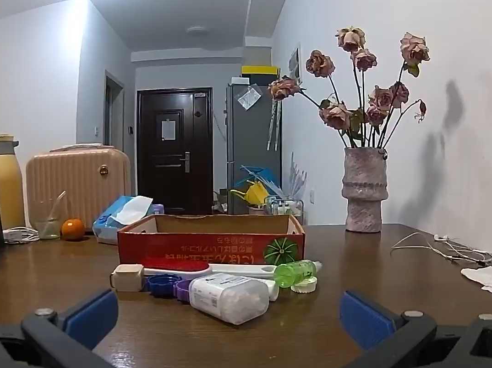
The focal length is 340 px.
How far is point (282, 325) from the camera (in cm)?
38.3
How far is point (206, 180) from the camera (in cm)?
527.2
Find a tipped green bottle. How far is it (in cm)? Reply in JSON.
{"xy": [293, 273], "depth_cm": 44.7}
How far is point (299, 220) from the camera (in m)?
2.453
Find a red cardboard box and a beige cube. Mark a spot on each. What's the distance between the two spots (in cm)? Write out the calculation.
Red cardboard box: pixel (211, 245), depth ≈ 57.5 cm
Beige cube: pixel (127, 277), depth ≈ 48.2 cm
Gap in the image plane ≈ 12.6 cm
Depth gap = 57.5 − 48.2 = 9.3 cm
Distance = √(gap in the image plane² + depth gap²) = √(12.6² + 9.3²) = 15.7 cm
